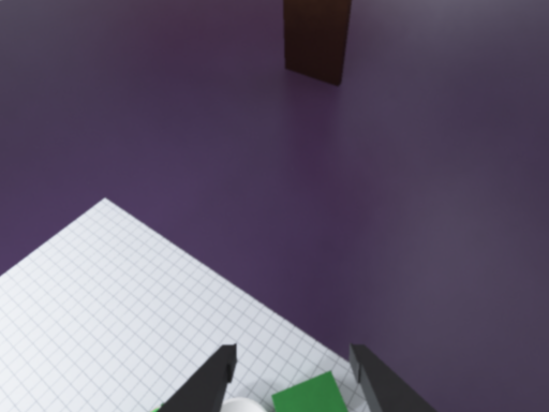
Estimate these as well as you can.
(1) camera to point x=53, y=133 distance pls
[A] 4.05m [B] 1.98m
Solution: B
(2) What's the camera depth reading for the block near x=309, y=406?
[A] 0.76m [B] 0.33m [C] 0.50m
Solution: B
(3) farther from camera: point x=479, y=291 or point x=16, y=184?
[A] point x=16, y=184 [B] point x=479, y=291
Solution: A
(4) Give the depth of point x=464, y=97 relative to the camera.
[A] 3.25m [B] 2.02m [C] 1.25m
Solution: B
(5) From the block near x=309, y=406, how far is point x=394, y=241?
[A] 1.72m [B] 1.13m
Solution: B
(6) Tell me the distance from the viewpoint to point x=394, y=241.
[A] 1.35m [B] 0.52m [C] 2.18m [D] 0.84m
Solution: A
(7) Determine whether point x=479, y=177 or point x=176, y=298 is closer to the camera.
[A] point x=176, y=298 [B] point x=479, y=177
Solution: A
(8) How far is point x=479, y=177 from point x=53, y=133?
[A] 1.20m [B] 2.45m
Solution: B
